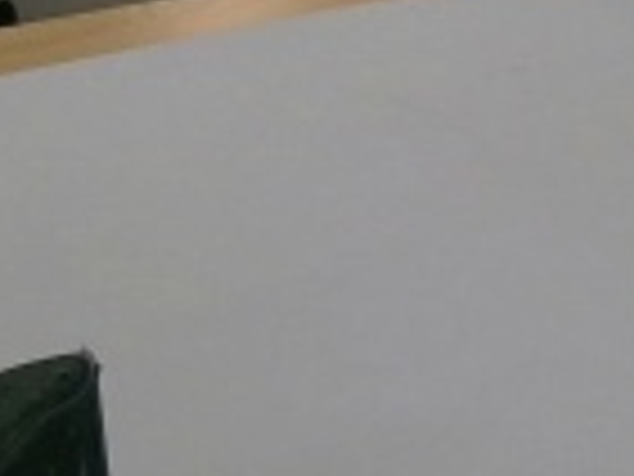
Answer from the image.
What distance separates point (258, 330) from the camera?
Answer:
29.3 centimetres
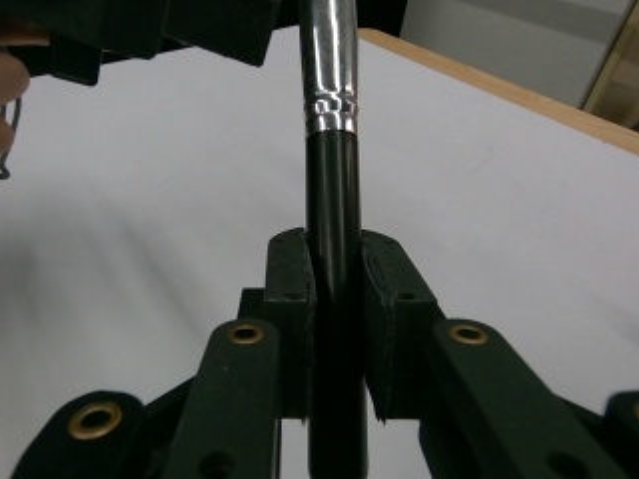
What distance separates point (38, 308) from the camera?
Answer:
22.2 centimetres
